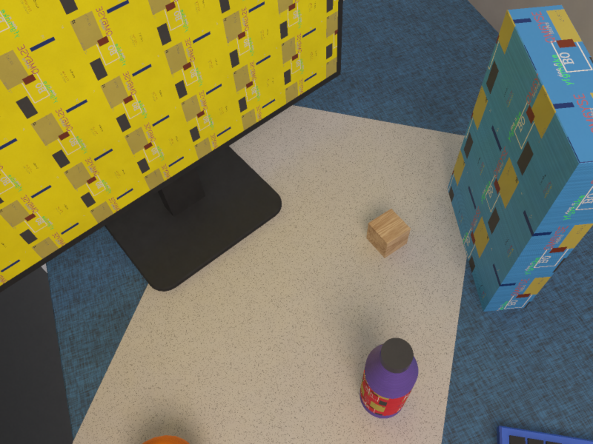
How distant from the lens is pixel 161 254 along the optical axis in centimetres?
72.4

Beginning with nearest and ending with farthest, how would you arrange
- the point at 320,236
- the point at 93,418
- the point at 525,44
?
1. the point at 525,44
2. the point at 93,418
3. the point at 320,236

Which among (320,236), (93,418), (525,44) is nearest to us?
(525,44)

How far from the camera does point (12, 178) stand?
1.717ft

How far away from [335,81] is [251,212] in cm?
29.9

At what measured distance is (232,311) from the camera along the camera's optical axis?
2.248 feet

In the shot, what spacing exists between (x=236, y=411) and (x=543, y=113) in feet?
1.487

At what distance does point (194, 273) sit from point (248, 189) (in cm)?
14.8

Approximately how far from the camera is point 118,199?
643mm

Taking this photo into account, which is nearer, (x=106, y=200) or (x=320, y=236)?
(x=106, y=200)

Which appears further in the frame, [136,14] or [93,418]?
[93,418]

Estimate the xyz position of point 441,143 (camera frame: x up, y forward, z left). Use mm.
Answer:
(120, 818, -223)

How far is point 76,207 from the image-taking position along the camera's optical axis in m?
0.606

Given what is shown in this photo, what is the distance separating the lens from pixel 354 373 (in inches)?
25.04

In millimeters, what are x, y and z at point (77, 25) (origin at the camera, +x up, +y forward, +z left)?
(172, 465, 192)

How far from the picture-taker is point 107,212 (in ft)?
2.111

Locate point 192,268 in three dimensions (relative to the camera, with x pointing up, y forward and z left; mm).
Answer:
(-63, 710, 139)

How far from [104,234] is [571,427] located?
64.0 centimetres

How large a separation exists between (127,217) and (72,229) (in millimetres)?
138

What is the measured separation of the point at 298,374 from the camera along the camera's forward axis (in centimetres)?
63.9

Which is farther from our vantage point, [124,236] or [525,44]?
[124,236]

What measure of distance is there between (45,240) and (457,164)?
1.721 feet

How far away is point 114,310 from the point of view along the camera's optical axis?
69.4 cm
